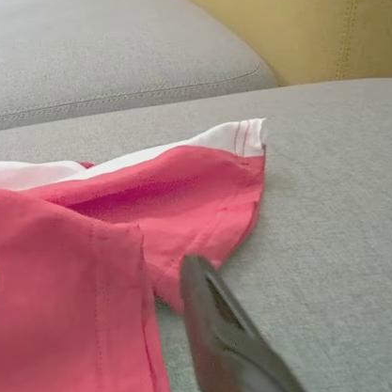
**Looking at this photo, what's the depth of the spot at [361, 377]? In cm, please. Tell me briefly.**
The range from the camera to the spot at [361, 377] is 17.8 centimeters.

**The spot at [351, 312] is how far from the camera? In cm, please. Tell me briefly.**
The range from the camera to the spot at [351, 312] is 20.4 centimeters.

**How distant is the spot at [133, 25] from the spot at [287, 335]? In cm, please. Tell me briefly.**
The spot at [133, 25] lies at a distance from the spot at [287, 335] of about 63.4 centimeters.

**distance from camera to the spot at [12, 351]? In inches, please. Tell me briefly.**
In this image, the depth of the spot at [12, 351] is roughly 6.0 inches.

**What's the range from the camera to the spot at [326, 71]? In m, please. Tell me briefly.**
Along the camera's viewing axis, the spot at [326, 71] is 0.608 meters out.

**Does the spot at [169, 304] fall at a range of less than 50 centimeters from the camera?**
yes

